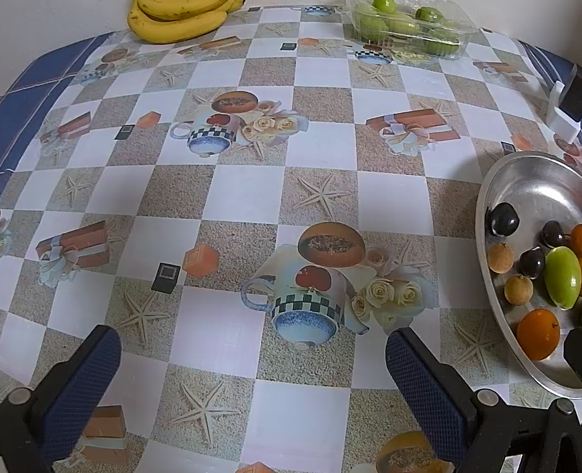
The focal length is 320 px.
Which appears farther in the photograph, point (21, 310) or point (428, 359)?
point (21, 310)

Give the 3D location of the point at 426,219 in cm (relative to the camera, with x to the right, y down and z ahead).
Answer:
(11.8, -1.4, 26.3)

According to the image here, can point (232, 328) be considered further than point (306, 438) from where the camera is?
Yes

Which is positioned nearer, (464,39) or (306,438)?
(306,438)

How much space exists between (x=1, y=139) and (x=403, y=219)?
616mm

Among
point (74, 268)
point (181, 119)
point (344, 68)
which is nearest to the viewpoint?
point (74, 268)

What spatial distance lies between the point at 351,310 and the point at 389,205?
99 mm

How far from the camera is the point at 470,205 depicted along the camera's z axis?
0.880ft

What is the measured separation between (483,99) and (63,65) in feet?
2.370

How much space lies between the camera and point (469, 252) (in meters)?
0.248

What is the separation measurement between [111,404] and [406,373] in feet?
0.718

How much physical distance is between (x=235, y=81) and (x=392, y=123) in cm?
19.4

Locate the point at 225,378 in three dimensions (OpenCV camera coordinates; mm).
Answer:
(-44, 101, 211)

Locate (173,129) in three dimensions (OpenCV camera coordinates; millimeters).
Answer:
(-128, -119, 326)

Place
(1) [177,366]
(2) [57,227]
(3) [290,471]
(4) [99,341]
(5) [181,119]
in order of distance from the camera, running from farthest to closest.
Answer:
1. (5) [181,119]
2. (2) [57,227]
3. (1) [177,366]
4. (3) [290,471]
5. (4) [99,341]

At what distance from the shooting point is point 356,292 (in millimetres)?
236

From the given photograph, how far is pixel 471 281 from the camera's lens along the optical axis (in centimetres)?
23.6

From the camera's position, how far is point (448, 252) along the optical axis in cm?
24.9

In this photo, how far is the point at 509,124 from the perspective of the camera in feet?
1.044

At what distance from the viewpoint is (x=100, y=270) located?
9.90 inches

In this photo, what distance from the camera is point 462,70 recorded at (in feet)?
1.201

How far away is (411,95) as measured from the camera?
33.6cm

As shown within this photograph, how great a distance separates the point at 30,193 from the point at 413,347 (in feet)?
1.396
